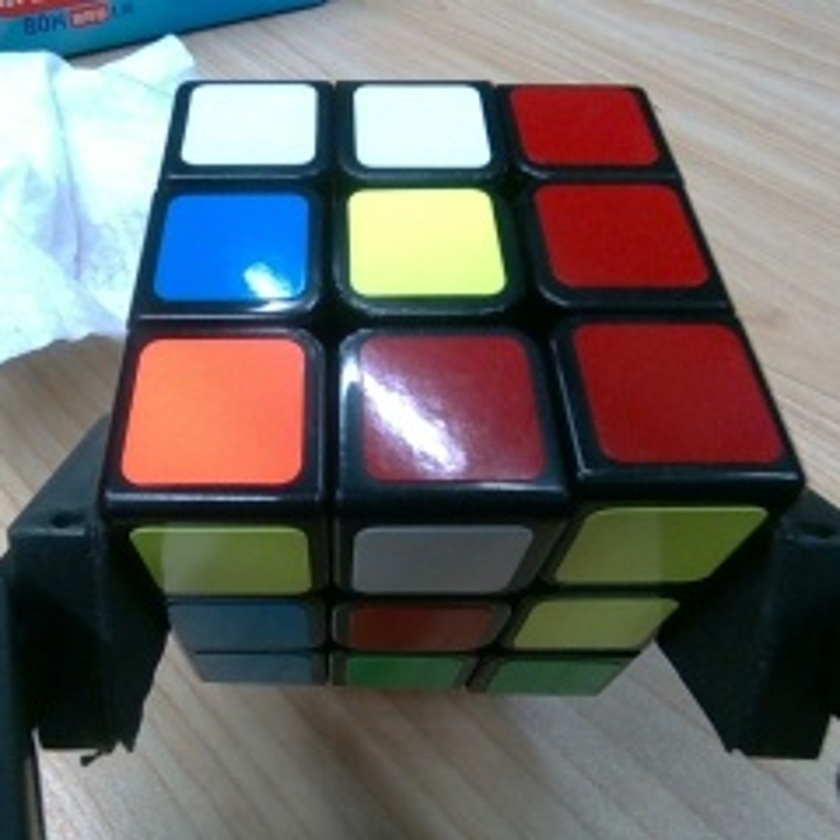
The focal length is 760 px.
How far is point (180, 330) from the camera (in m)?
0.062
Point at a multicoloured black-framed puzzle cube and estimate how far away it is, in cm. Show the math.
Location: (453, 463)
Edges: (123, 377), (767, 394)
Size in pixels = √((767 - 123)² + (394 - 377)²) = 644 px
Actual size ≈ 5.0 cm
Distance from the camera = focal length · actual size / size in pixels = 760 · 5.0 / 644 = 5.9 cm
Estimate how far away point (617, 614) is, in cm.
7.1
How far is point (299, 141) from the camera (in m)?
0.074
